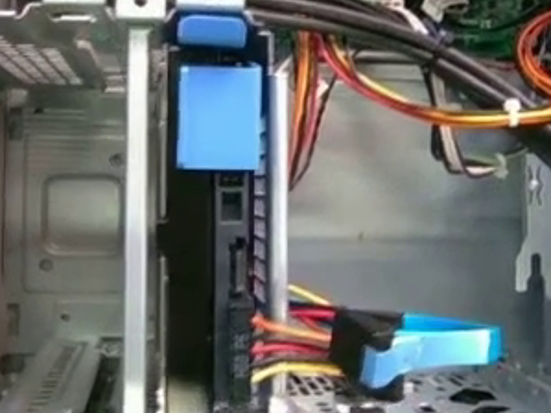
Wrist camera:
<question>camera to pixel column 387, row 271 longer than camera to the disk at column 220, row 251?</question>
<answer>yep</answer>
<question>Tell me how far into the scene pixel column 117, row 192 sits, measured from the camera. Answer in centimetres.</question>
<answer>roughly 33.1 cm</answer>
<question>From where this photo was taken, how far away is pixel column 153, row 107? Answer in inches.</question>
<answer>roughly 7.4 in</answer>
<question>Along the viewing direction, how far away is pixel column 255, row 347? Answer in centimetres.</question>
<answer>roughly 19.1 cm</answer>
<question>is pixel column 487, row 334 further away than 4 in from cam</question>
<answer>yep</answer>
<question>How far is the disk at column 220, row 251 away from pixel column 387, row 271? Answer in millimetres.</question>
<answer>roughly 178 mm</answer>
